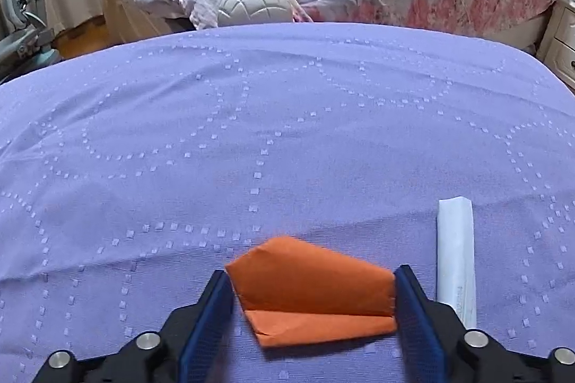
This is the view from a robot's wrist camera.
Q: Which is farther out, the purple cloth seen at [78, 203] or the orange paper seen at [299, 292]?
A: It's the purple cloth.
